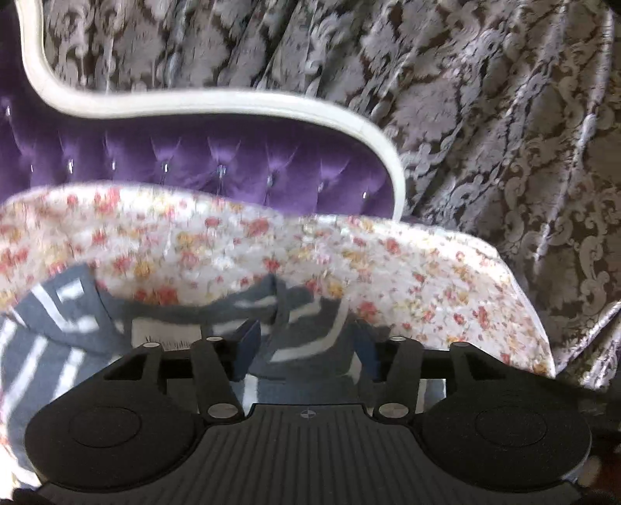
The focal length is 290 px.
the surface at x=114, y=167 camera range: 393mm
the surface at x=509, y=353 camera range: 377mm
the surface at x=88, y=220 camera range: 334mm
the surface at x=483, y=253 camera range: 584mm
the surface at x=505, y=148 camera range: 548mm
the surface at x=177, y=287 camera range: 303mm
